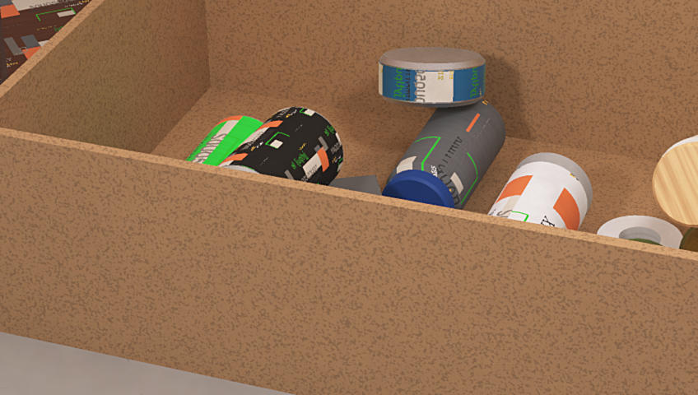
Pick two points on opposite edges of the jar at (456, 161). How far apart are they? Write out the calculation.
Physical span: about 6.1 cm
Edges: (416, 137), (482, 178)
Span in pixels = sqrt((482 - 416)^2 + (178 - 137)^2) = 78 px
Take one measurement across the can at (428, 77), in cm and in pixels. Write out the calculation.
Physical span: about 8.4 cm
Edges: (379, 77), (485, 77)
Span in pixels = 485 - 379 = 106 px
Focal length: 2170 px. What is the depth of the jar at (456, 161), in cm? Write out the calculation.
Distance = focal length * physical span / span in pixels = 2170 * 6.1 / 78 = 169.7 cm
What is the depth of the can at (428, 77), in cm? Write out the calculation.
Distance = focal length * physical span / span in pixels = 2170 * 8.4 / 106 = 172.0 cm
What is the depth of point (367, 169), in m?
1.77
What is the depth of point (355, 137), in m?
1.82
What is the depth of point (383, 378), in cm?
148.1
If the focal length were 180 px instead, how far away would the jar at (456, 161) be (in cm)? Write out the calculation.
Distance = focal length * physical span / span in pixels = 180 * 6.1 / 78 = 14.1 cm
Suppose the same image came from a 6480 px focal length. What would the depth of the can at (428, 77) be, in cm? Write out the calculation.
Distance = focal length * physical span / span in pixels = 6480 * 8.4 / 106 = 513.5 cm
